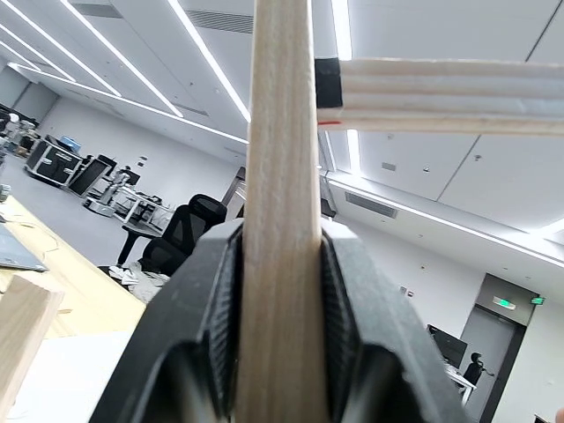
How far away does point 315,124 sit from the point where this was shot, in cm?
Maybe 9 centimeters.
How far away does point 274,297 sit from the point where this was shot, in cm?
Maybe 7 centimeters.
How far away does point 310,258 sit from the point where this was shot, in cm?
Maybe 8 centimeters.
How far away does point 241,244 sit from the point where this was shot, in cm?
Maybe 8 centimeters.
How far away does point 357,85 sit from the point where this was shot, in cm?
Maybe 13 centimeters.
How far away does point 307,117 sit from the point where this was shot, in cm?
Maybe 9 centimeters.
